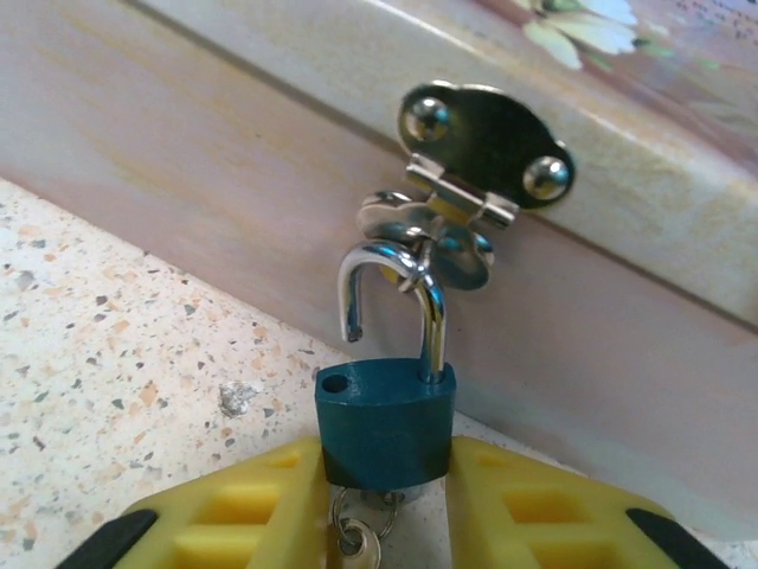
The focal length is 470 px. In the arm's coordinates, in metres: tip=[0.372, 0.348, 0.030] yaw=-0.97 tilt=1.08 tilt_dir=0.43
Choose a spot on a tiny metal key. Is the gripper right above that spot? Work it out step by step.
Tiny metal key: pixel (359, 547)
Spot straight below the gripper: (387, 461)
Offset right in the picture ≈ -0.001 m
Offset up in the picture ≈ -0.014 m
Picture right, in the arm's axes = (cos(yaw), sin(yaw)) = (cos(-0.97), sin(-0.97)) = (0.565, -0.825)
Picture up, in the arm's axes = (-sin(yaw), cos(yaw)) = (0.825, 0.565)
Move = offset right × picture right + offset up × picture up = -0.001 × (0.565, -0.825) + (-0.014) × (0.825, 0.565) = (-0.012, -0.007) m
New position = tip + move = (0.372, 0.348) + (-0.012, -0.007) = (0.360, 0.341) m
Distance to move = √((-0.012)² + (-0.007)²) = 0.014 m
Lined up (within 0.02 m)? 0.014 < 0.02, so yes
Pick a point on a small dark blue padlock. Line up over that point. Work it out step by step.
Small dark blue padlock: pixel (381, 421)
Spot straight below the gripper: (387, 461)
Offset right in the picture ≈ -0.006 m
Offset up in the picture ≈ 0.003 m
Picture right, in the arm's axes = (cos(yaw), sin(yaw)) = (cos(-0.97), sin(-0.97)) = (0.565, -0.825)
Picture up, in the arm's axes = (-sin(yaw), cos(yaw)) = (0.825, 0.565)
Move = offset right × picture right + offset up × picture up = -0.006 × (0.565, -0.825) + 0.003 × (0.825, 0.565) = (-0.001, 0.007) m
New position = tip + move = (0.372, 0.348) + (-0.001, 0.007) = (0.371, 0.355) m
Distance to move = √((-0.001)² + 0.007²) = 0.007 m
Lined up before moving (within 0.02 m)? 0.007 < 0.02, so yes
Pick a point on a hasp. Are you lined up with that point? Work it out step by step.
Hasp: pixel (480, 147)
Spot straight below the gripper: (387, 461)
Offset right in the picture ≈ -0.005 m (measured parallel to the ground, though from here the point appears right of the landing spot)
Offset up in the picture ≈ 0.024 m
Picture right, in the arm's axes = (cos(yaw), sin(yaw)) = (cos(-0.97), sin(-0.97)) = (0.565, -0.825)
Picture up, in the arm's axes = (-sin(yaw), cos(yaw)) = (0.825, 0.565)
Move = offset right × picture right + offset up × picture up = -0.005 × (0.565, -0.825) + 0.024 × (0.825, 0.565) = (0.017, 0.018) m
New position = tip + move = (0.372, 0.348) + (0.017, 0.018) = (0.389, 0.366) m
Distance to move = √(0.017² + 0.018²) = 0.025 m
Lined up (within 0.02 m)? 0.025 ≥ 0.02, so no
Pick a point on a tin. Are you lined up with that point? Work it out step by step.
Tin: pixel (213, 142)
Spot straight below the gripper: (387, 461)
Offset right in the picture ≈ -0.042 m
Offset up in the picture ≈ 0.042 m
Picture right, in the arm's axes = (cos(yaw), sin(yaw)) = (cos(-0.97), sin(-0.97)) = (0.565, -0.825)
Picture up, in the arm's axes = (-sin(yaw), cos(yaw)) = (0.825, 0.565)
Move = offset right × picture right + offset up × picture up = -0.042 × (0.565, -0.825) + 0.042 × (0.825, 0.565) = (0.011, 0.058) m
New position = tip + move = (0.372, 0.348) + (0.011, 0.058) = (0.383, 0.406) m
Distance to move = √(0.011² + 0.058²) = 0.059 m
Lined up (within 0.02 m)? 0.059 ≥ 0.02, so no
